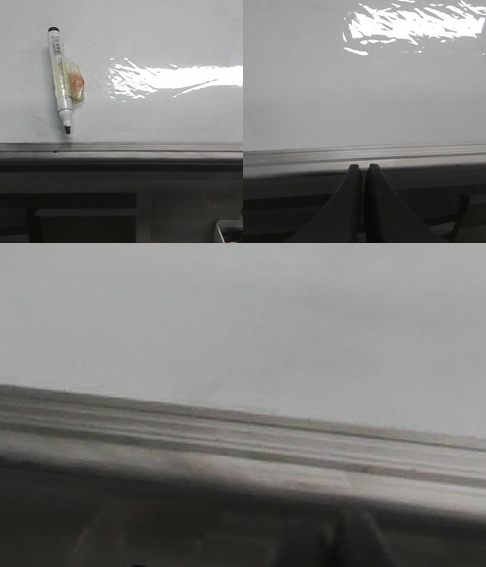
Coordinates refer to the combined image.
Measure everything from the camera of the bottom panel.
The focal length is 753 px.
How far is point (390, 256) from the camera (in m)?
0.194
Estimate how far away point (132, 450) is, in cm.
20.3
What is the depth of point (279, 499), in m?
0.202
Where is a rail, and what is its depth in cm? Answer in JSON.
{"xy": [452, 462], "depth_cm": 19.0}
